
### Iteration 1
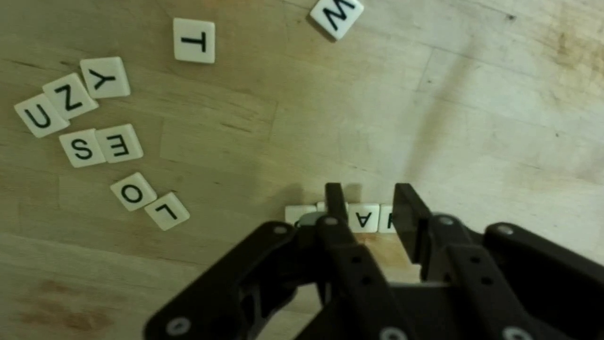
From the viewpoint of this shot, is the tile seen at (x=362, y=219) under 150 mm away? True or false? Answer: false
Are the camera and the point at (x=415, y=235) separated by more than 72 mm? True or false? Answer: true
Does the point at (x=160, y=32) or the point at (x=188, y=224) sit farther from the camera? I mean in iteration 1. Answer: the point at (x=188, y=224)

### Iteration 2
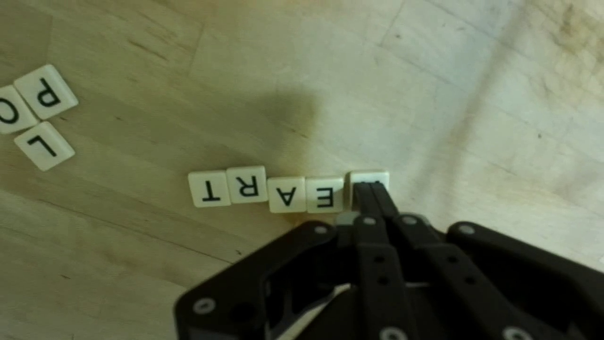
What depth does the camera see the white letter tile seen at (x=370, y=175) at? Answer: 170 mm
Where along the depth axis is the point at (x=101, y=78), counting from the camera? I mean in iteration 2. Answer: 151 mm
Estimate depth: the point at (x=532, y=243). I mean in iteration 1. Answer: 111 mm
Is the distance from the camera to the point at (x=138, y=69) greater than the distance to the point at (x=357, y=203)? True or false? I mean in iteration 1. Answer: false
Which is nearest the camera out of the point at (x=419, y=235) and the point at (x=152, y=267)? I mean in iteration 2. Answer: the point at (x=419, y=235)
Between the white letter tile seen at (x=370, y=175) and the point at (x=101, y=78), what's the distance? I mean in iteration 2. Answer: 129 mm
